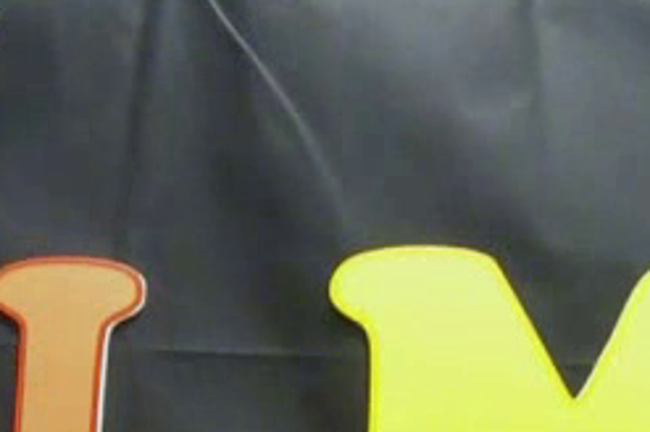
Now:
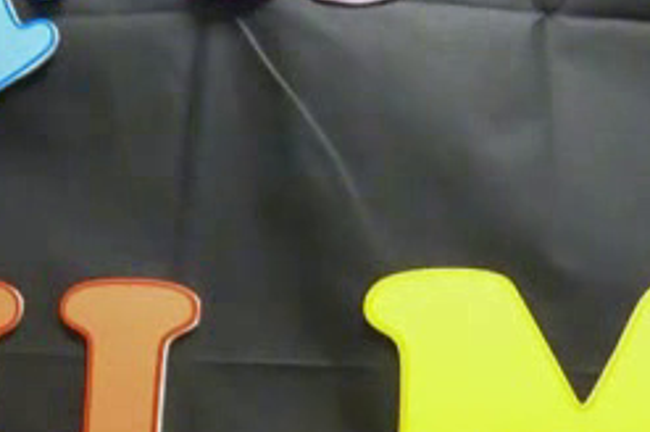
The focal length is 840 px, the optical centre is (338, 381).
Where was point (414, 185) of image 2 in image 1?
[388, 157]
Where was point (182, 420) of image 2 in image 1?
[126, 415]
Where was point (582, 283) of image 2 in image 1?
[574, 264]
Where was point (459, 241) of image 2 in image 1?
[437, 217]
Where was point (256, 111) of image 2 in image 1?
[214, 76]
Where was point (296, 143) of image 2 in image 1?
[255, 109]
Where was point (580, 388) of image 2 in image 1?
[571, 380]
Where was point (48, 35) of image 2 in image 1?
out of view
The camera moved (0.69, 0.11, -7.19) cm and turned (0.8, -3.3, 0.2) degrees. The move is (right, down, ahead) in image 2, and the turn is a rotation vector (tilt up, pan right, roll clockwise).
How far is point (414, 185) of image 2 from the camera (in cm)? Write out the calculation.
Same point in image 1: (388, 157)
Lens distortion: too large to triangulate
Estimated depth ~ 68.0 cm
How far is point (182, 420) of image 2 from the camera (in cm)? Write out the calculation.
Same point in image 1: (126, 415)
Lens distortion: small
Without the rotation = (126, 415) rotated by (-0.8, 3.3, -0.2) degrees = (177, 427)
Disparity in y = 427 - 420 = 7 px, too small to triangulate
Estimated depth ~ 67.3 cm
